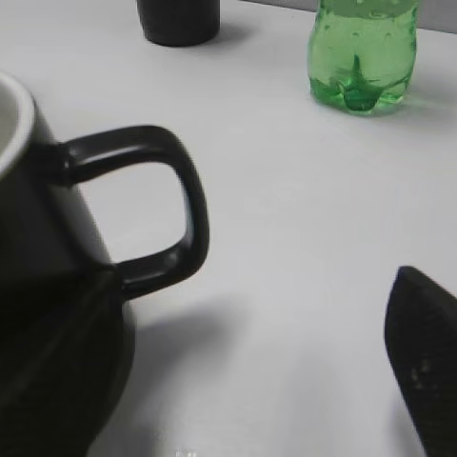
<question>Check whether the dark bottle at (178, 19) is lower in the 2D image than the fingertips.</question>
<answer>no</answer>
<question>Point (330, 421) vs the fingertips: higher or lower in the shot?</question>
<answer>lower</answer>
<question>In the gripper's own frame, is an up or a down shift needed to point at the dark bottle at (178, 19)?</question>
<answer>up</answer>
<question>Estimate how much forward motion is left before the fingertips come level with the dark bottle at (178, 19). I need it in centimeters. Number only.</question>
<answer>26.0</answer>
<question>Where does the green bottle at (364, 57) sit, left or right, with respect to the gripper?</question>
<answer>right</answer>
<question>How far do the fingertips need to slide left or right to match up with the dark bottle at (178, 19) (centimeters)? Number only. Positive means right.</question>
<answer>-5.0</answer>
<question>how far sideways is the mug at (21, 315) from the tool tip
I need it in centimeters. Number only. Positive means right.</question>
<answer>-4.8</answer>
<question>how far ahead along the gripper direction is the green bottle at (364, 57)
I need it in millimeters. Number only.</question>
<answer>160</answer>
